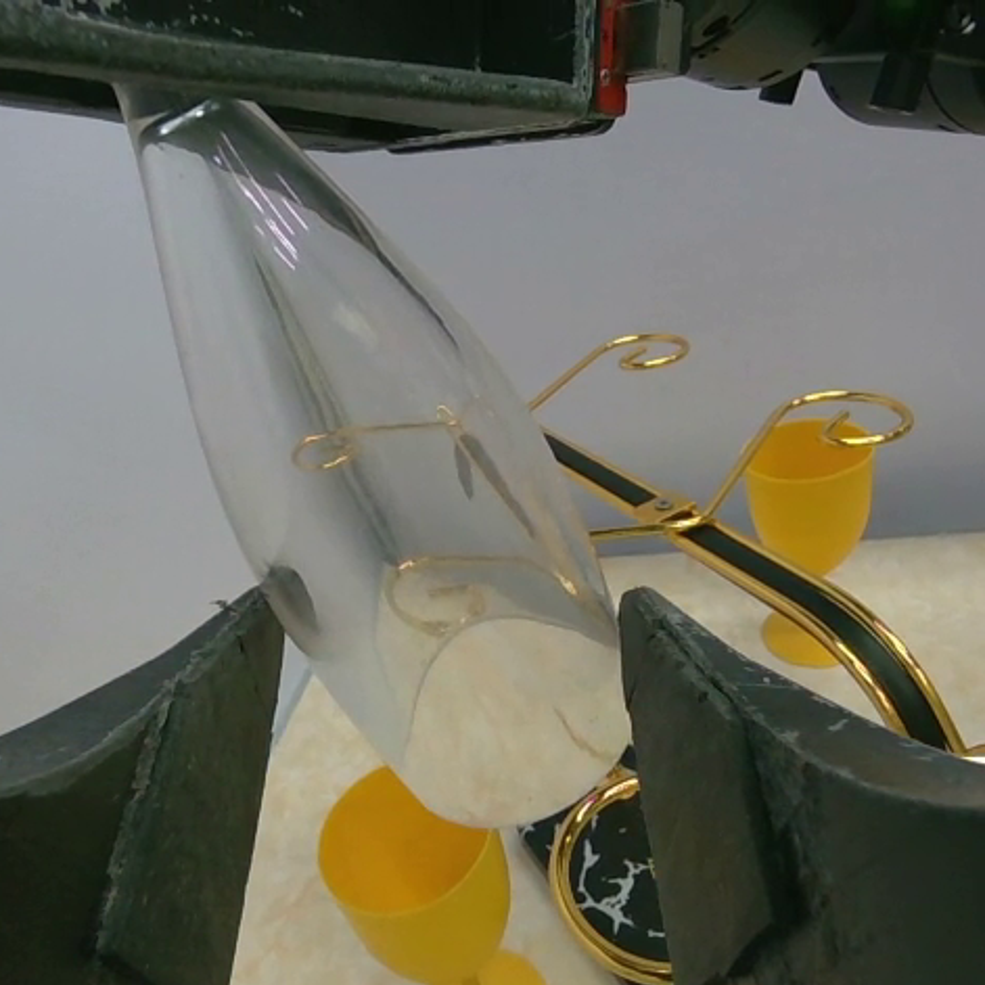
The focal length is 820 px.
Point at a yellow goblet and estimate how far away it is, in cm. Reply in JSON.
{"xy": [387, 873], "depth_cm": 41.0}
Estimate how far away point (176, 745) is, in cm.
9.2
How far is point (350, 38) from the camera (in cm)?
9.8
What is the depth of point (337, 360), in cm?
10.2
